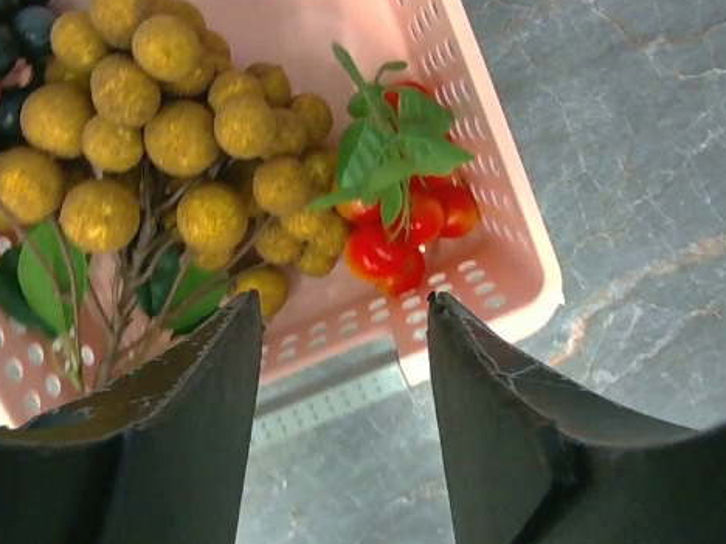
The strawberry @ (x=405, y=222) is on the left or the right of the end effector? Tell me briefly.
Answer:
Looks like right.
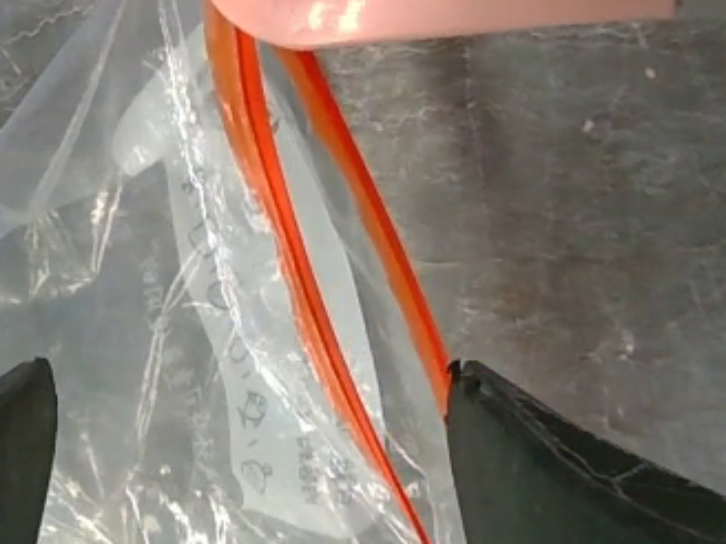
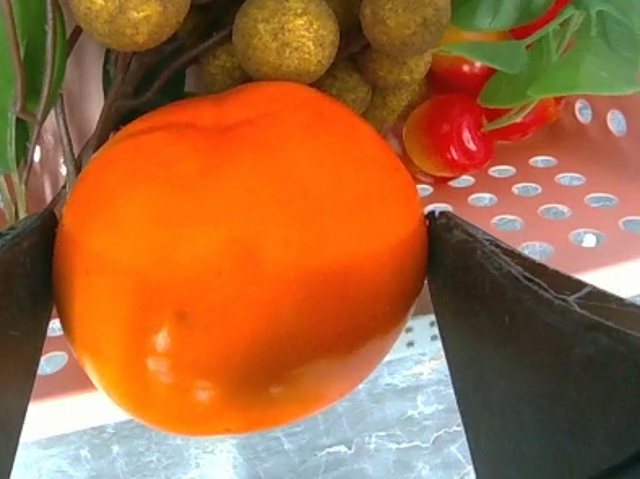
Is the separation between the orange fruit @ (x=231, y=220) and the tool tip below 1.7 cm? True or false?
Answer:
false
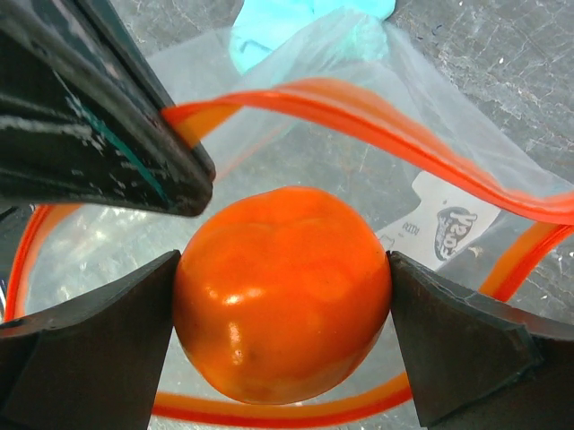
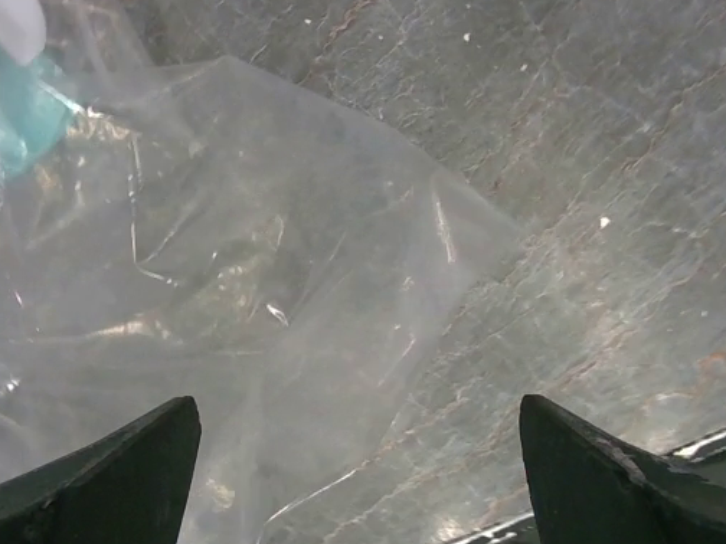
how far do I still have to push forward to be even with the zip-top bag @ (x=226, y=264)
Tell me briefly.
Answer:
10.5 cm ahead.
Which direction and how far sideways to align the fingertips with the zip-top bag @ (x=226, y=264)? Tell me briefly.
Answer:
Roughly 5.8 cm left for the zip-top bag @ (x=226, y=264).
